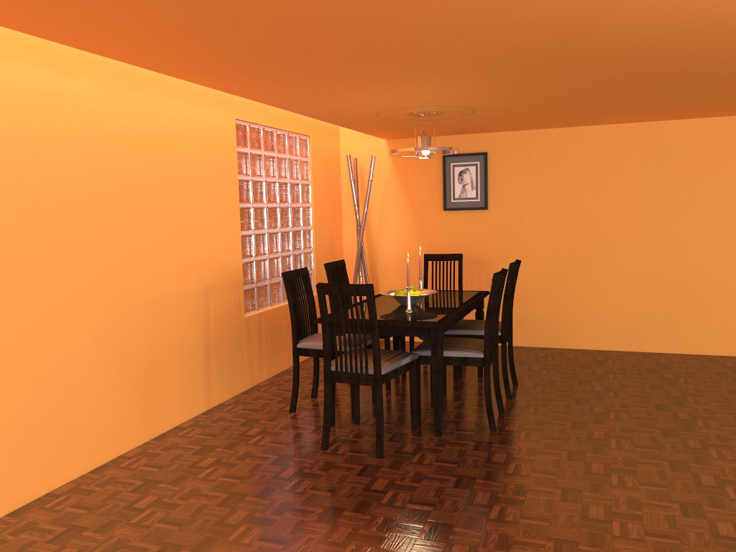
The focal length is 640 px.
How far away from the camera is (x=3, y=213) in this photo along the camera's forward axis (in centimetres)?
243

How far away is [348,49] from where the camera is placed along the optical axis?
92.2 inches

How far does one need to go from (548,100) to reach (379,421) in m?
2.02

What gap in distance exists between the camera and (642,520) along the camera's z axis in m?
2.27

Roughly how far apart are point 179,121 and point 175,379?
139 cm

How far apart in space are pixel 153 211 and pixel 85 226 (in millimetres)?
467

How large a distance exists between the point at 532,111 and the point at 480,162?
43.5 inches

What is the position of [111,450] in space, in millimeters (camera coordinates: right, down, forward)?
(-1199, 813, 2975)

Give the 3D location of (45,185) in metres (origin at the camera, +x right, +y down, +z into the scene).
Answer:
(-1.32, -0.37, 2.61)

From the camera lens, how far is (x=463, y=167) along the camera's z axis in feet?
16.9

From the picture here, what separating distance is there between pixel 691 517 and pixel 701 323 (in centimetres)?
277

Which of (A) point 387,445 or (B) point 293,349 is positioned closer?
(A) point 387,445

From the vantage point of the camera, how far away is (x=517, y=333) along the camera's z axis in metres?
5.15

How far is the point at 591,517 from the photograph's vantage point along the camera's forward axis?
7.56ft

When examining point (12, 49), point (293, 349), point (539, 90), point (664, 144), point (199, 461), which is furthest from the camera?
point (664, 144)

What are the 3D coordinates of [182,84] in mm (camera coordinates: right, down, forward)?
(-1006, -1037, 3450)

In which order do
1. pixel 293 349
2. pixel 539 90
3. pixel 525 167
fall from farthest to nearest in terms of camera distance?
pixel 525 167, pixel 293 349, pixel 539 90

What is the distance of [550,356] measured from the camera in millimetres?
4790

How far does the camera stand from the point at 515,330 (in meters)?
5.15

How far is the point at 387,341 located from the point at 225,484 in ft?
5.08

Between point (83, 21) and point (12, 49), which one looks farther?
point (12, 49)

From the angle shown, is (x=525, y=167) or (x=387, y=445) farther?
(x=525, y=167)

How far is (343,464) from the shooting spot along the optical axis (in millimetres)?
2847
